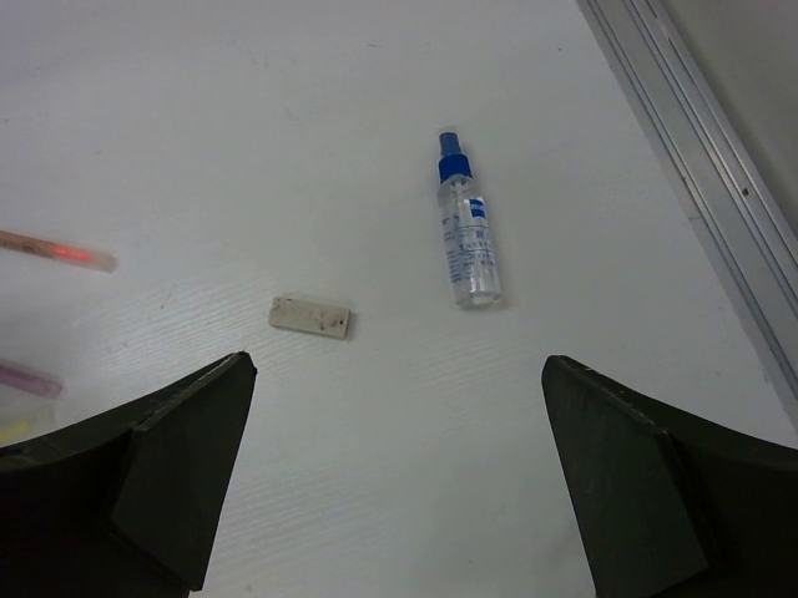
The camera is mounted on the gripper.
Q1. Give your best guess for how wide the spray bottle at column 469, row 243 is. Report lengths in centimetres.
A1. about 3.3 cm

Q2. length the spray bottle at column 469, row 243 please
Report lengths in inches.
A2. about 5.2 in

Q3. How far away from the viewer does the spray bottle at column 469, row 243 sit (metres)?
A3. about 0.327 m

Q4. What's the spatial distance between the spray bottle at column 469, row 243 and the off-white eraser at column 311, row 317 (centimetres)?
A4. about 11.7 cm

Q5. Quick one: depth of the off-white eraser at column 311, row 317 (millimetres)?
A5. about 333 mm

